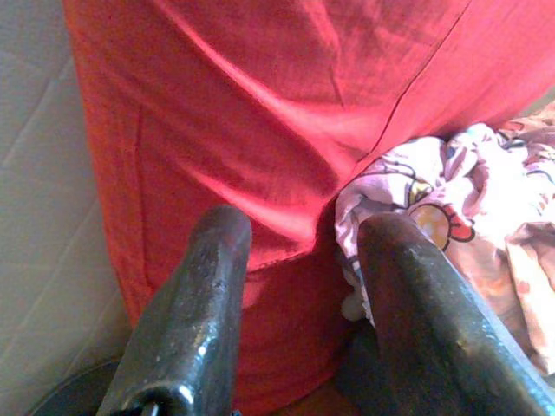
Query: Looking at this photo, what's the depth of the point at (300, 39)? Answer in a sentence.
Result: The point at (300, 39) appears at a camera distance of 0.215 metres.
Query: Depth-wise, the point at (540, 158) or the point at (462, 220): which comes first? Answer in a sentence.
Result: Depth-wise, of the point at (540, 158) and the point at (462, 220), the nearer is the point at (462, 220).
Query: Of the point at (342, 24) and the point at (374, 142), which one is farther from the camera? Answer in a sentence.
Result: Checking the point at (374, 142) against the point at (342, 24), the farther from the camera turns out to be the point at (374, 142).
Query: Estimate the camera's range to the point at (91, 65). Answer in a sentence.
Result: The estimated depth of the point at (91, 65) from the camera is 0.210 metres.
